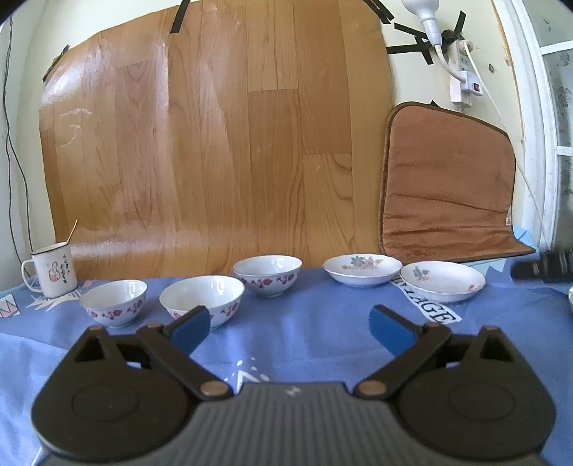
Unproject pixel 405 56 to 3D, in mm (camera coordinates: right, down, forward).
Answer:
(220, -369, 392)

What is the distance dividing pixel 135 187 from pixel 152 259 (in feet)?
0.45

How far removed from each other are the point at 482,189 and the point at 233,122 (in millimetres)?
508

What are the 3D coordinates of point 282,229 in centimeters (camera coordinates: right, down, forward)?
(-2.0, -2.7, 46.7)

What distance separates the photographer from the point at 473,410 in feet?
0.13

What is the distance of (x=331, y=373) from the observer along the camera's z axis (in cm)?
18.8

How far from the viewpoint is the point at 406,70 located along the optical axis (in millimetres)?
400

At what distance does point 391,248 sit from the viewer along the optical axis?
1.491ft

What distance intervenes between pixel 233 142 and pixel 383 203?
284 millimetres

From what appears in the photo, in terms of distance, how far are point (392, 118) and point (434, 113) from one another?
93 millimetres

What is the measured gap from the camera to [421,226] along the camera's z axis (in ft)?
1.51

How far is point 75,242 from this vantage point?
0.43 meters

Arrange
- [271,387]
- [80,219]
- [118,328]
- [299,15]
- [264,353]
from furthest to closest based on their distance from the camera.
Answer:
[80,219]
[299,15]
[118,328]
[264,353]
[271,387]

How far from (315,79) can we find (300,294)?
0.35 metres

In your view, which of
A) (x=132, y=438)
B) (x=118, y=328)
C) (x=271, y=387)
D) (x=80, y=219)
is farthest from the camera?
(x=80, y=219)

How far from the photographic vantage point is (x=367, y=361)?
0.20 meters

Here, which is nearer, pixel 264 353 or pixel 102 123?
pixel 264 353

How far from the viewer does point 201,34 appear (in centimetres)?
34.7

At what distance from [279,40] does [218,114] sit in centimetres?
17.4

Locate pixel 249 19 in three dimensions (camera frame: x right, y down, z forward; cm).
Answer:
(-7.9, -40.5, 34.6)

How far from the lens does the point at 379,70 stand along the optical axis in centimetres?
39.1

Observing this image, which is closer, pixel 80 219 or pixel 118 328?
pixel 118 328
